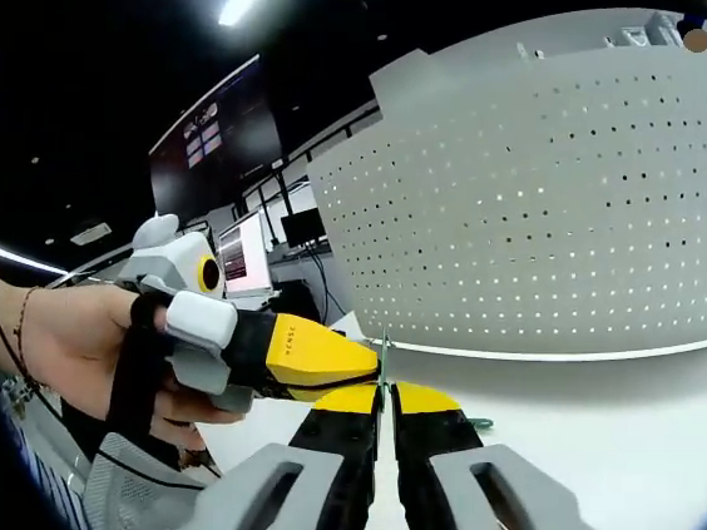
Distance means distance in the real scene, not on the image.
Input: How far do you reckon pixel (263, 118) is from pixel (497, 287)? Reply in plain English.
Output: Pixel (263, 118) and pixel (497, 287) are 0.623 m apart.
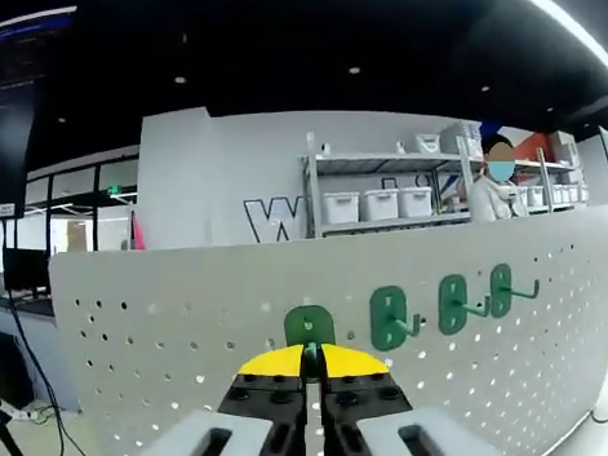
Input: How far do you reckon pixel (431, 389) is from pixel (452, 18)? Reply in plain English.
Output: Pixel (431, 389) and pixel (452, 18) are 2.608 m apart.
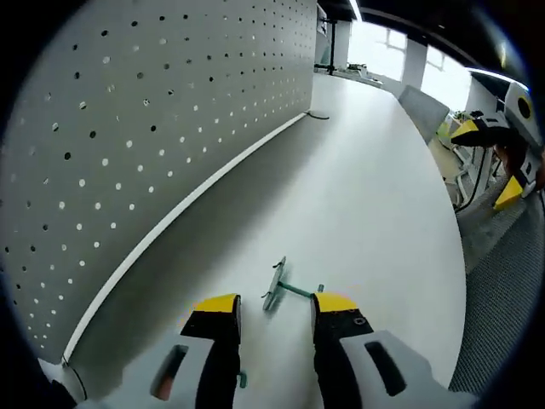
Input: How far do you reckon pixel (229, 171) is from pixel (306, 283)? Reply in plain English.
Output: Pixel (229, 171) and pixel (306, 283) are 0.174 m apart.
